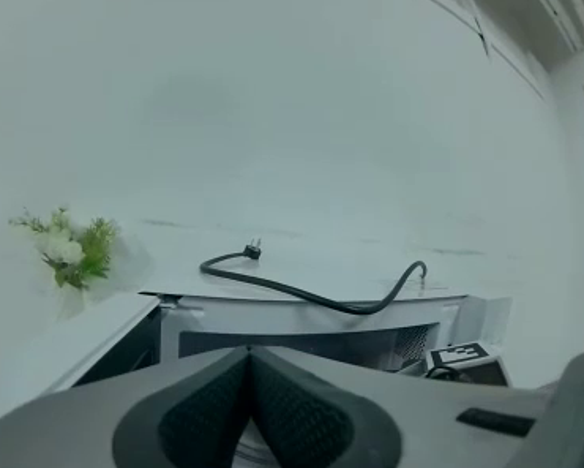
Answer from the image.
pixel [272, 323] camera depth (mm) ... 207
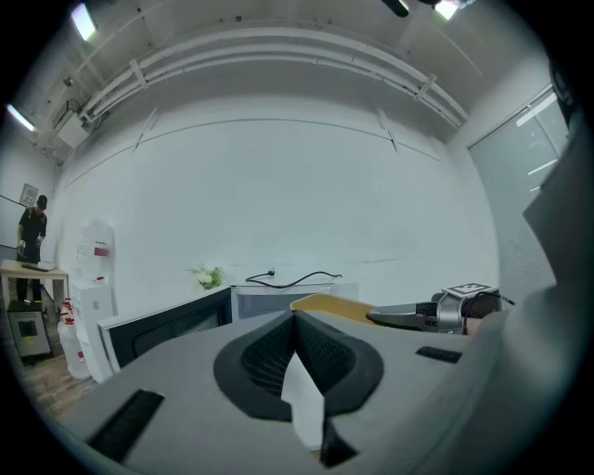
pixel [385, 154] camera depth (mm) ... 1117
